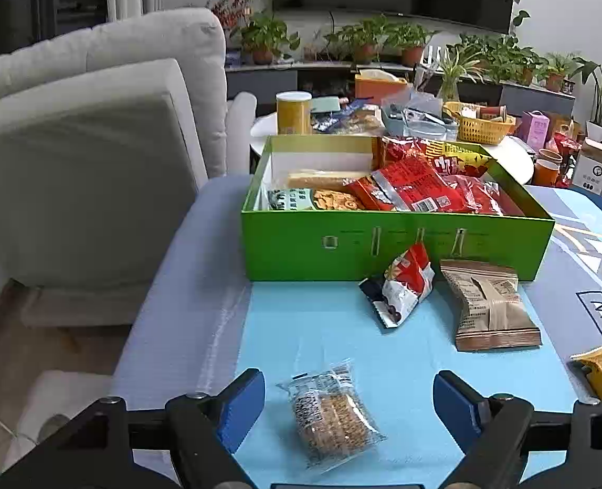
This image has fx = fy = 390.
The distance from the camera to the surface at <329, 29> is 225.4 cm.
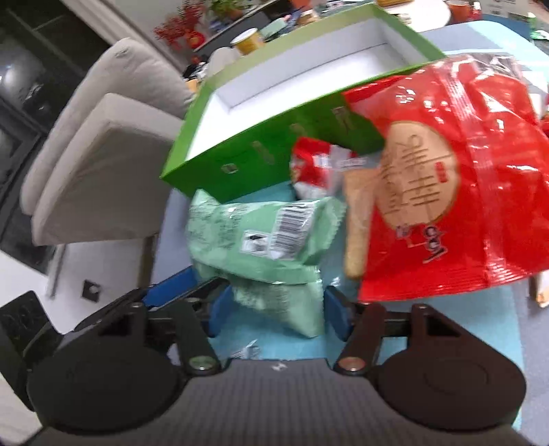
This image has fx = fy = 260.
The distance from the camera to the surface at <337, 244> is 18.1 cm.
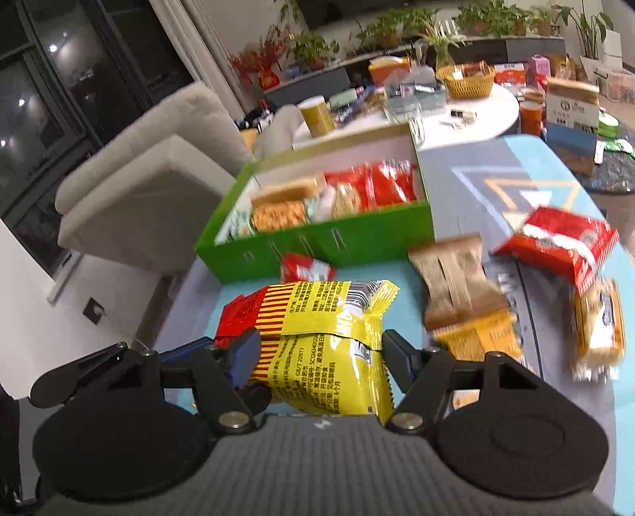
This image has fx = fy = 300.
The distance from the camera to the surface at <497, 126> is 58.8 cm.
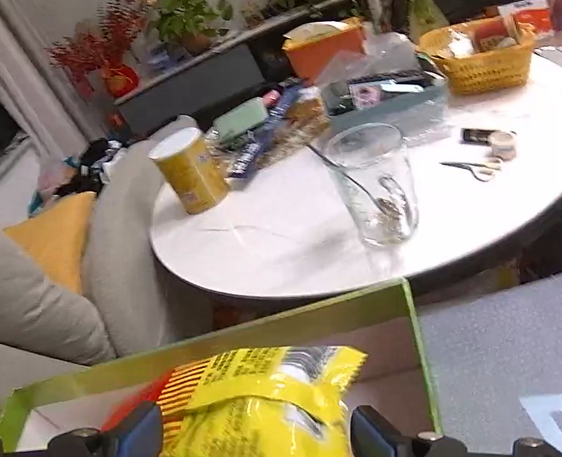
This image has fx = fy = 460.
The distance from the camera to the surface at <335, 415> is 12.7 cm.
